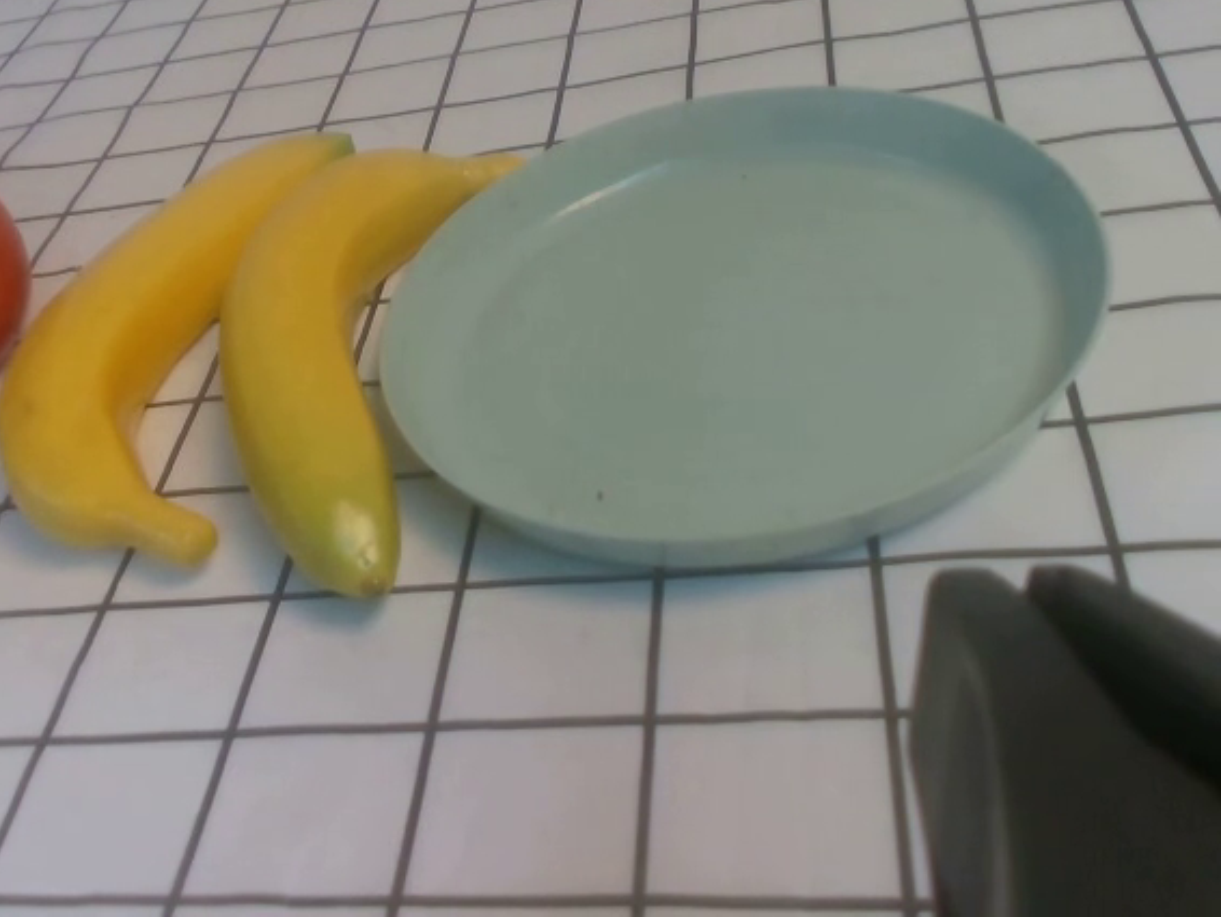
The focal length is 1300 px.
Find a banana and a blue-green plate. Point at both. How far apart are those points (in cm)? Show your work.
Banana: pixel (102, 346), depth ≈ 36.6 cm
Blue-green plate: pixel (743, 329), depth ≈ 33.6 cm
Difference across the image ≈ 17.4 cm
Depth difference = 36.6 − 33.6 = 3.0 cm
Distance = √(difference across the image² + depth difference²) = √(17.4² + 3.0²) = 17.7 cm
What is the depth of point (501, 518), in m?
0.296
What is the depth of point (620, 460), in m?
0.312
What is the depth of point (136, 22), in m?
0.626
